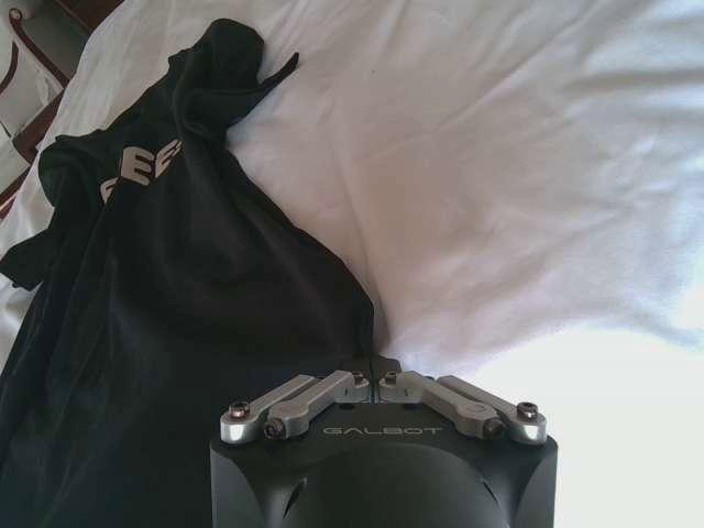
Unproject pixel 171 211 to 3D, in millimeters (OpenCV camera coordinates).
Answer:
(-165, -53, 404)

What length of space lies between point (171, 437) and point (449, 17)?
35.1 cm

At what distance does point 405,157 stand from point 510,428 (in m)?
0.202

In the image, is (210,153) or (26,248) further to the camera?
(26,248)

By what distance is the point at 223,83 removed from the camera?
492 millimetres

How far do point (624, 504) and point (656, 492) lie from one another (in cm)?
1.2

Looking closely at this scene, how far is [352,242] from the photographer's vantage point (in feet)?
0.913

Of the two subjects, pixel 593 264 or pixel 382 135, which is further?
pixel 382 135

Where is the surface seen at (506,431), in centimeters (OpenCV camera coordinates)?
(4.4, 4.5, 11.7)

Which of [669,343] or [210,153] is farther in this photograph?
[210,153]

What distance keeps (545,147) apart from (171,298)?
0.281 meters

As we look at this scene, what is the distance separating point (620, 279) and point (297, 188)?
0.746 ft

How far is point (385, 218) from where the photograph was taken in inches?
10.57

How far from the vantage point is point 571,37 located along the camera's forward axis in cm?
24.5

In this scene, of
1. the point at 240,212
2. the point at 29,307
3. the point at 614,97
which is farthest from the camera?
the point at 29,307

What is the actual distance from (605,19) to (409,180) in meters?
0.137

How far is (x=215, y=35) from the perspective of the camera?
0.549 meters

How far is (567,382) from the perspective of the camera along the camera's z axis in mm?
181

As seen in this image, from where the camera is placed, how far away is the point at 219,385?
0.907 feet

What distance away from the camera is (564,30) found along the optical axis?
25.0cm

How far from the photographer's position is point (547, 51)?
9.93 inches

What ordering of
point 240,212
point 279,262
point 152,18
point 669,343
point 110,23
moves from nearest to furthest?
point 669,343 → point 279,262 → point 240,212 → point 152,18 → point 110,23

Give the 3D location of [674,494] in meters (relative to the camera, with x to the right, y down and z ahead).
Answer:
(0.118, 0.081, 0.153)
